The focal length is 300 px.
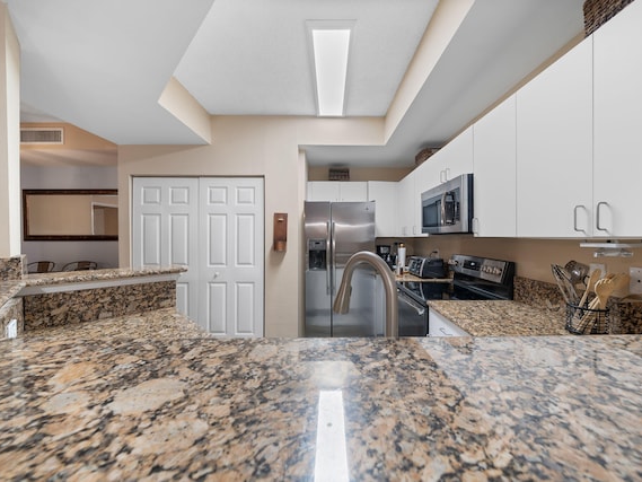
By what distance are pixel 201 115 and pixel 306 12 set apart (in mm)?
1687

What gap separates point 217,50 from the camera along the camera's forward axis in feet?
7.02

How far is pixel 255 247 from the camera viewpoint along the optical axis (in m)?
3.38

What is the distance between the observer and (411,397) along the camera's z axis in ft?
1.17

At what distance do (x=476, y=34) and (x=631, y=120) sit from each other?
929mm

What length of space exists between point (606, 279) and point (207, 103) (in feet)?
10.7

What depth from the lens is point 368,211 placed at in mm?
3317

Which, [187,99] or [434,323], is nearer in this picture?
[434,323]

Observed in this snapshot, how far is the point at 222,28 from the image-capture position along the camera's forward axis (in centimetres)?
193

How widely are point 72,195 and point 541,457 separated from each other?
239 inches

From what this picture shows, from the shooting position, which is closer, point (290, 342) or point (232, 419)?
point (232, 419)

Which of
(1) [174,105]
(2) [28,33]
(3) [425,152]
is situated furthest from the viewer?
(3) [425,152]

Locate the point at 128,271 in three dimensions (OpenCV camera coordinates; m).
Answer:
(-1.02, 0.16, 1.65)

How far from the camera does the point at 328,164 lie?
13.2ft

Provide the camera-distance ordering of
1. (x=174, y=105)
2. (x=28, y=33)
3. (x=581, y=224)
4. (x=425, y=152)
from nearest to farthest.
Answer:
(x=581, y=224), (x=28, y=33), (x=174, y=105), (x=425, y=152)

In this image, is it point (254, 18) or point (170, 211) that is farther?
point (170, 211)

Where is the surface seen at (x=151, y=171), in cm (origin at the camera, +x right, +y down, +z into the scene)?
(-182, -75, 332)

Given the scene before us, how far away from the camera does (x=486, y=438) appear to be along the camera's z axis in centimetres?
28

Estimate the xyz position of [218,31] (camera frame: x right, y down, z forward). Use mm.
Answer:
(-652, -1344, 1954)

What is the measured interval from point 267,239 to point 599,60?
288 cm

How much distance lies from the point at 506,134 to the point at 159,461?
5.94ft

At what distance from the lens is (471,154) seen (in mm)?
1878

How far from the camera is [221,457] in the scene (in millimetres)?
265
